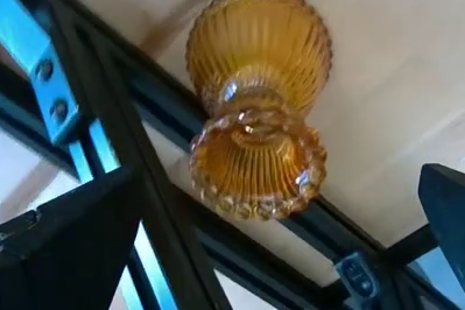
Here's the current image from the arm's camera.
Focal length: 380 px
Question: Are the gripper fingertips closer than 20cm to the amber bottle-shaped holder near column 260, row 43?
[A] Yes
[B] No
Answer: A

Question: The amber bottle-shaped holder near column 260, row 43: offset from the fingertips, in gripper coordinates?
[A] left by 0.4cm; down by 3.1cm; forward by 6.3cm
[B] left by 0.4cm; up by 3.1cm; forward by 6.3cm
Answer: B

